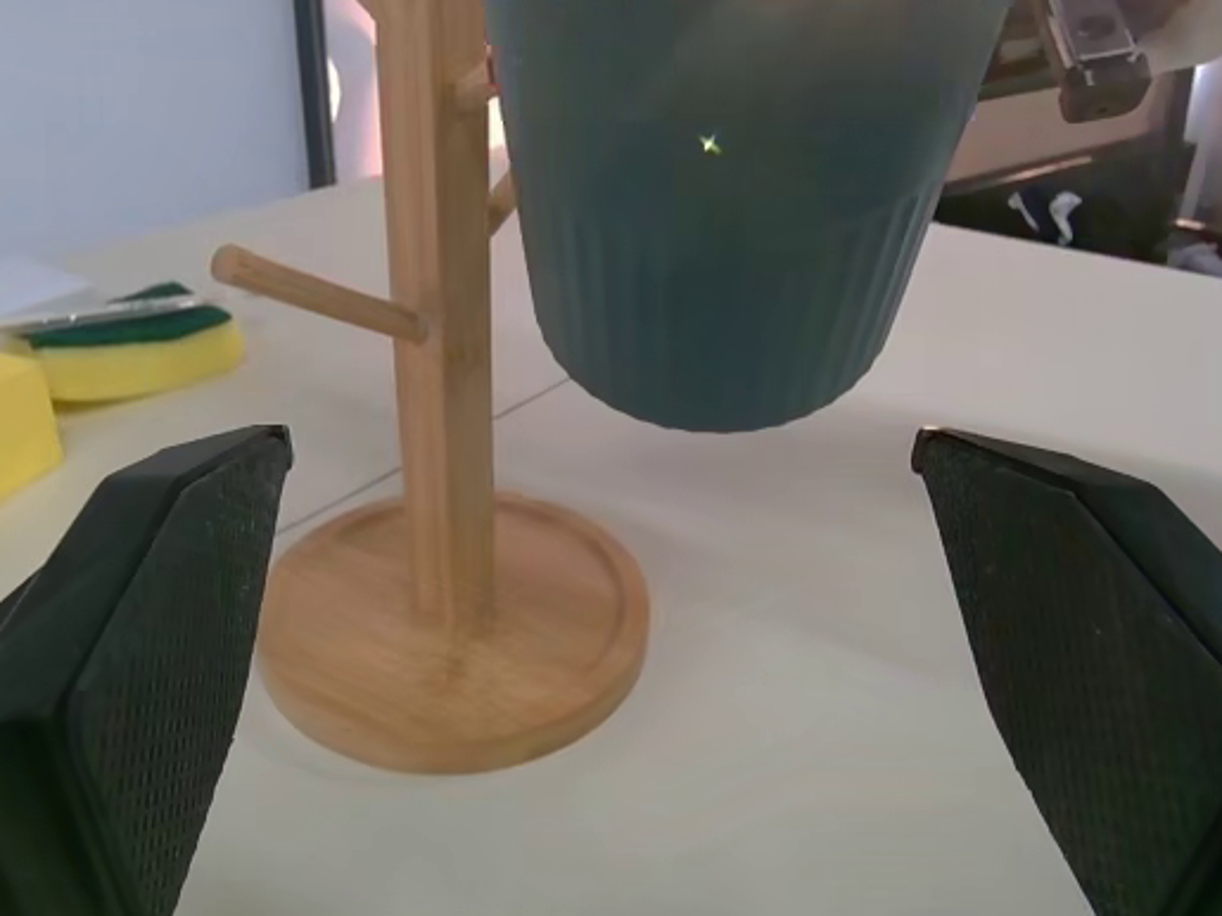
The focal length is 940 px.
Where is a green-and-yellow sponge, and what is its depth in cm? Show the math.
Position in the image: (119, 361)
Endpoints: (133, 322), (144, 394)
Size in the image = √((144 - 133)² + (394 - 322)²) = 73 px
Real size ≈ 3.5 cm
Distance = focal length · real size / size in the image = 940 · 3.5 / 73 = 45.1 cm
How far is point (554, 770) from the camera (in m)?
0.255
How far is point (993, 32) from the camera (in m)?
0.132
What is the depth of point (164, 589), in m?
0.070
